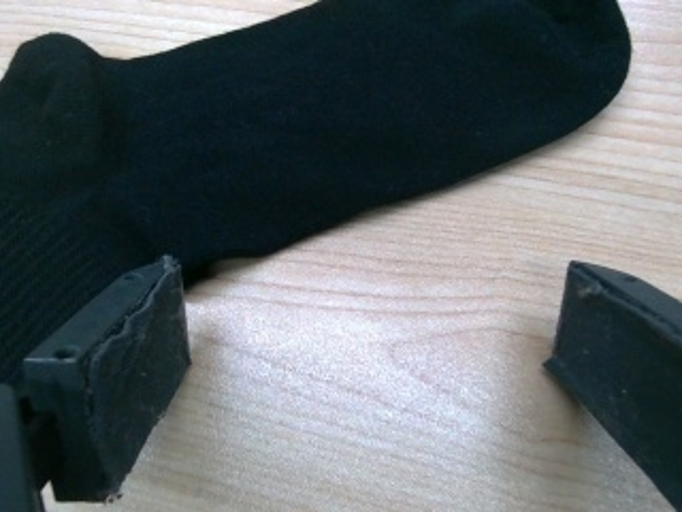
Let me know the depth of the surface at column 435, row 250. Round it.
I'd estimate 4in.

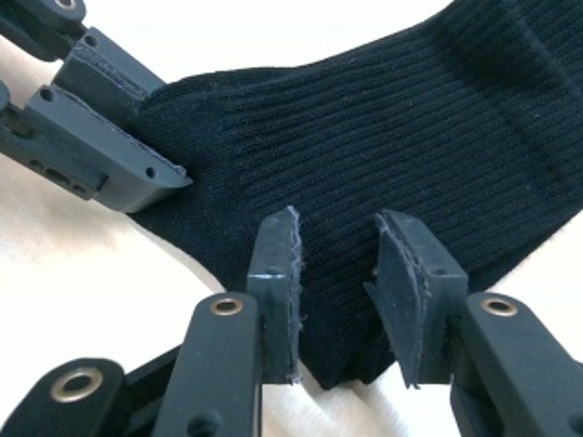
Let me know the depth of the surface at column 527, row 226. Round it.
I'd estimate 4in.

